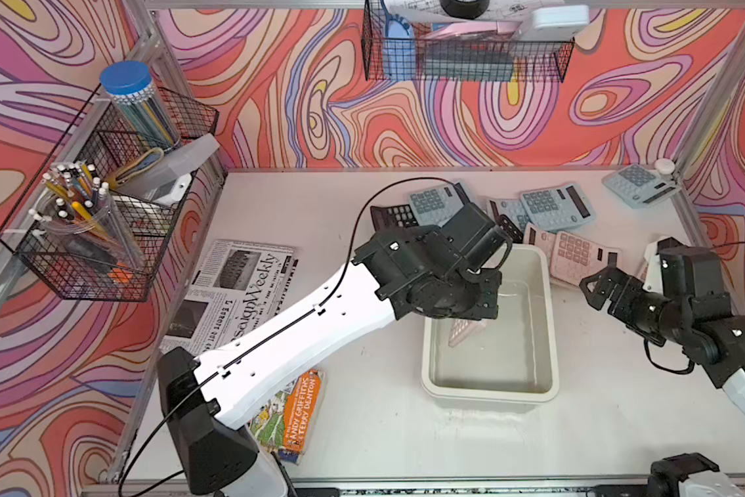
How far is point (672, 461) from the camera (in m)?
0.685
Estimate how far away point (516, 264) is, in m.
0.906
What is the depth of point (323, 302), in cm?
45.2
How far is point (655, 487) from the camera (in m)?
0.671
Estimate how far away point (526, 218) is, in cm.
110.4
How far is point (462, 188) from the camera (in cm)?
114.9
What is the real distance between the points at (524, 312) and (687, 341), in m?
0.420
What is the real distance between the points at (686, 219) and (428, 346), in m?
0.752
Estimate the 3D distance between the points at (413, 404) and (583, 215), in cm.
56.5
